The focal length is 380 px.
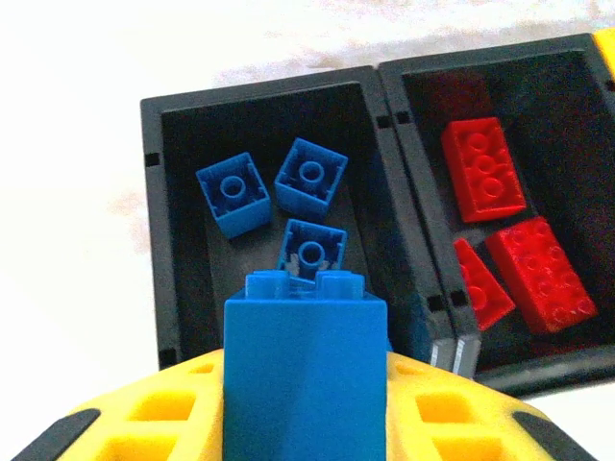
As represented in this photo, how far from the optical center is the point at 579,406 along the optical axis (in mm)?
221

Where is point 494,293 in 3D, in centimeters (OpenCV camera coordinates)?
(11.1, 3.4, 21.5)

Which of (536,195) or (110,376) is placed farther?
(536,195)

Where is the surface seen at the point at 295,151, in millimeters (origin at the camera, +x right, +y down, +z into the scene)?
(-3, -47, 216)

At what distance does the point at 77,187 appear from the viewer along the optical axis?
256mm

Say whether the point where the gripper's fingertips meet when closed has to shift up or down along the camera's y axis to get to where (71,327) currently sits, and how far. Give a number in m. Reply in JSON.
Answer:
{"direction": "down", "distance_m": 0.023}

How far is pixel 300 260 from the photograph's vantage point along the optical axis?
197 millimetres

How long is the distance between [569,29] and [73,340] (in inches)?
16.93

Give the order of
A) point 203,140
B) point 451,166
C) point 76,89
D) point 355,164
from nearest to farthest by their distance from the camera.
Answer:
point 203,140 → point 355,164 → point 451,166 → point 76,89

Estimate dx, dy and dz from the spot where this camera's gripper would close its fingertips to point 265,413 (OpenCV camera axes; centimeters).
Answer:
(-0.8, 0.0, -2.1)

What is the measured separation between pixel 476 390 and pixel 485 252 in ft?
0.640

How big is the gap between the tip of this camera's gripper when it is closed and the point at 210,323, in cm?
13.1

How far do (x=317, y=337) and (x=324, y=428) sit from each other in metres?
0.018

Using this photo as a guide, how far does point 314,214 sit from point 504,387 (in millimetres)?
135

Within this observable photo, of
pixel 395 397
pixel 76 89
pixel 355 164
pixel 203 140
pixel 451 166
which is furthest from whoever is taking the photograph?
pixel 76 89

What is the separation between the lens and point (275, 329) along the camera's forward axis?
2.88 inches

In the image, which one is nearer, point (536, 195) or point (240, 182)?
point (240, 182)

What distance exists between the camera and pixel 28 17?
0.296 metres

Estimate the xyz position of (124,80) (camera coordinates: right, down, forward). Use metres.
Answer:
(-0.132, -0.115, 0.281)

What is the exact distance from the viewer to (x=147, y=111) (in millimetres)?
183

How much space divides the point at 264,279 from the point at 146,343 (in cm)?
18.2

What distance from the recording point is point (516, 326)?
23.1 cm

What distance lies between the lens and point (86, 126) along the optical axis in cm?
26.9

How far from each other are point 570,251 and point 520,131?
86 millimetres

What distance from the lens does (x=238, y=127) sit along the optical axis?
0.207 metres

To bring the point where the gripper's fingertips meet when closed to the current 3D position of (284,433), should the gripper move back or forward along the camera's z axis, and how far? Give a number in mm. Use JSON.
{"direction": "back", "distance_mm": 22}

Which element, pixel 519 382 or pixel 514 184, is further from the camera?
pixel 514 184
